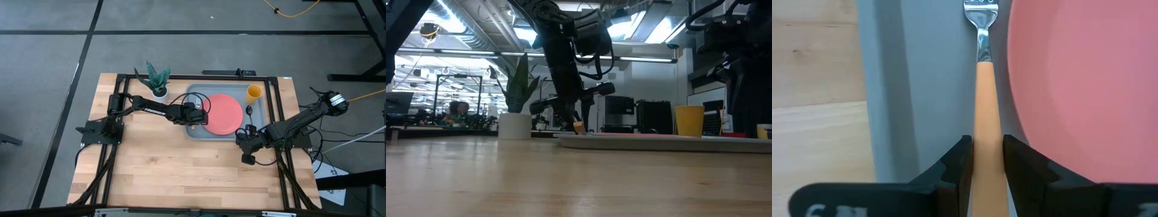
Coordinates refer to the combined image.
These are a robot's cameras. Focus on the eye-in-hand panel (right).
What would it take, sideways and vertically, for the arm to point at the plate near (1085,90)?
8.8 cm to the right / 1.6 cm up
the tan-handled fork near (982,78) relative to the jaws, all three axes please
0.1 cm to the left / 3.4 cm up / 1.4 cm forward
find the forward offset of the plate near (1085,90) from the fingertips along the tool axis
5.9 cm
